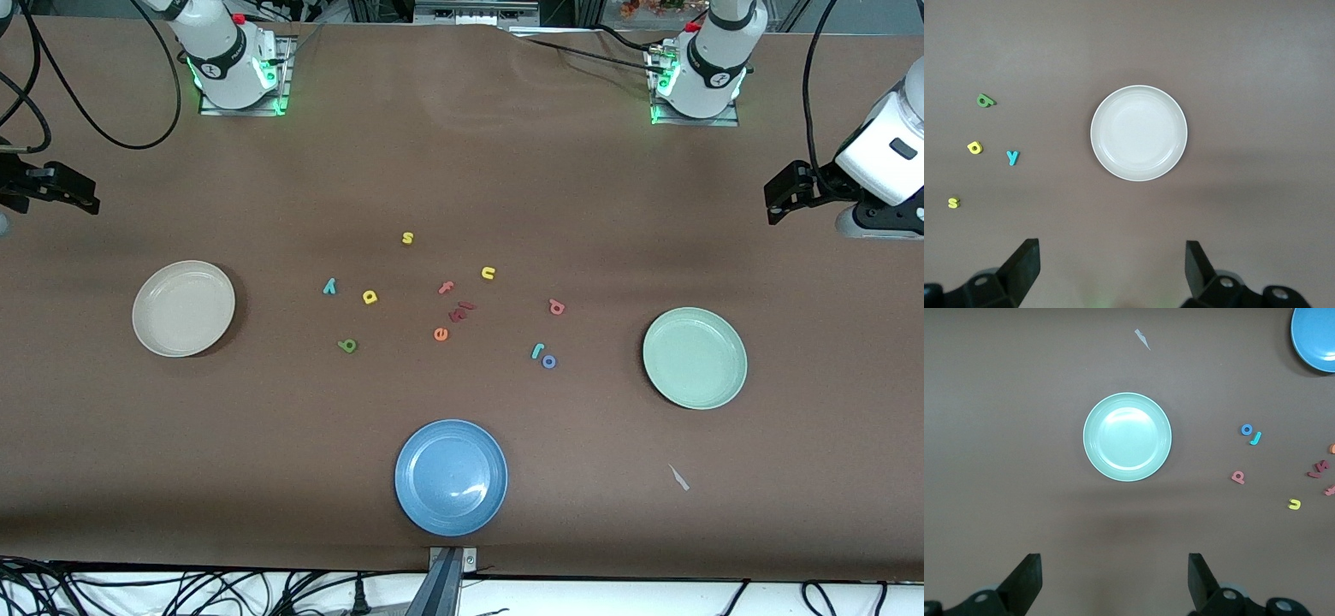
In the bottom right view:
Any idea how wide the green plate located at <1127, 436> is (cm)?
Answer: 19.7
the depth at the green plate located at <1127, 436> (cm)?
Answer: 57.3
